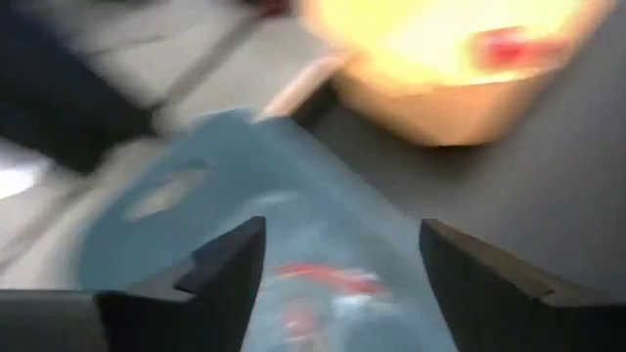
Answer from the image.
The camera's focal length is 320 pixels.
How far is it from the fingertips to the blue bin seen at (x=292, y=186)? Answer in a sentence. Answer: The blue bin seen at (x=292, y=186) lies roughly 20.1 centimeters from the fingertips.
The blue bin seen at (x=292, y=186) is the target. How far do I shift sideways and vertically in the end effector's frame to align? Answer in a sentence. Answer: In gripper coordinates, pointing the fingers straight at the blue bin seen at (x=292, y=186) calls for a shift of 3.3 centimeters left and 5.6 centimeters down.
